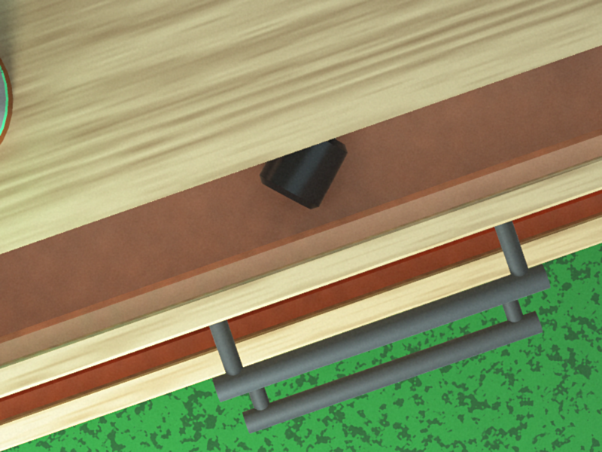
(1) From the camera, how far is the plug located at (305, 172)? I need it in meters.
Solution: 0.911 metres.
(2) Can you tell how far the point at (275, 441) is from the camera? I need it in meters.
Solution: 1.185 metres.
(3) From this vantage point, how far off is the point at (302, 442)? I need it in meters.
Solution: 1.185 metres.
(4) How far away from the viewer does the point at (408, 289) sit? I need it in meters.
Solution: 0.960 metres.
(5) Under 0.57 metres from the camera, the point at (119, 362)? Write 1 for yes and 0 for no.
Solution: 0
